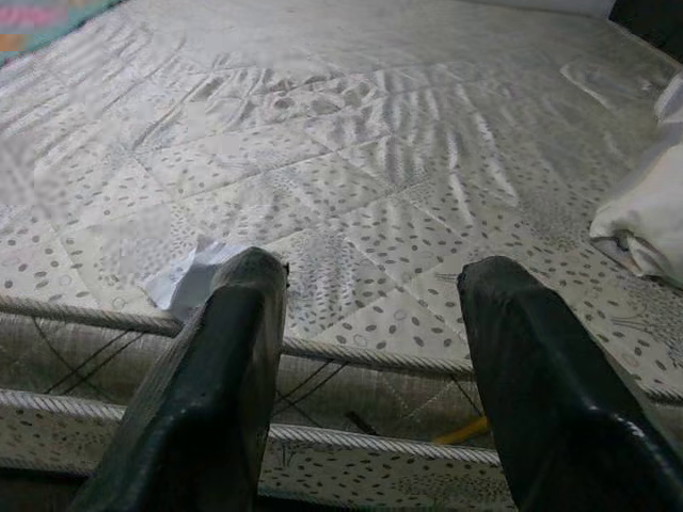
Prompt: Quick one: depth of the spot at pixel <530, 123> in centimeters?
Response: 65.4

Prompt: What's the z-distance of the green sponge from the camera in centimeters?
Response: Not visible

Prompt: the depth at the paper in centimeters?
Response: 28.7

